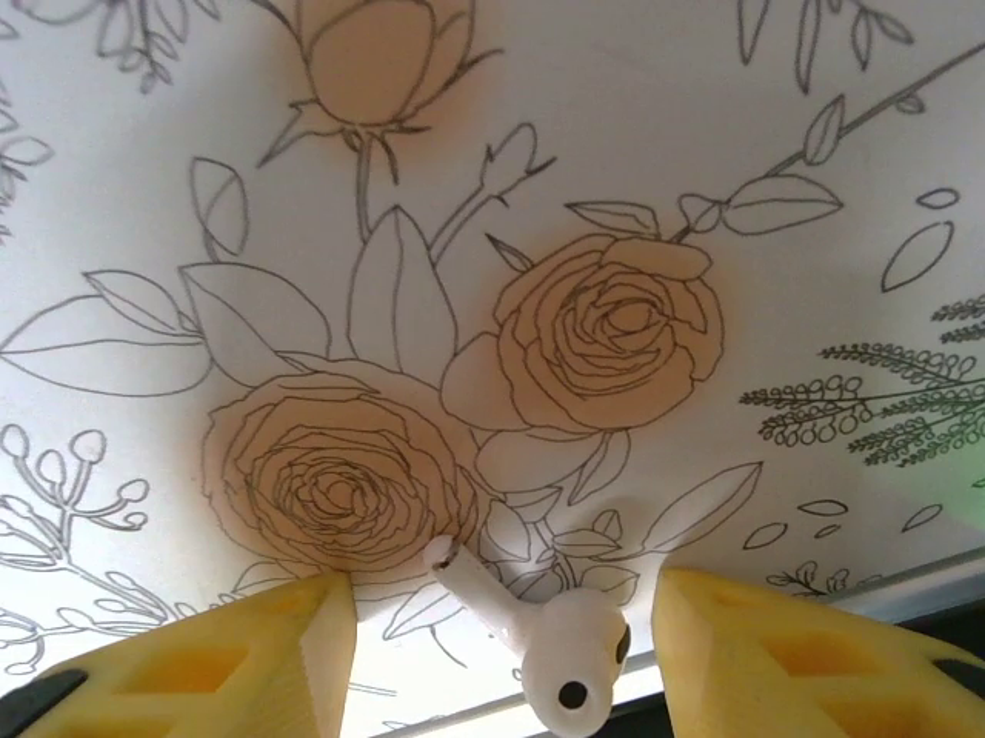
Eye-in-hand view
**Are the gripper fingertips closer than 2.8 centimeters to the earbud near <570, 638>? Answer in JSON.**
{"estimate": true}

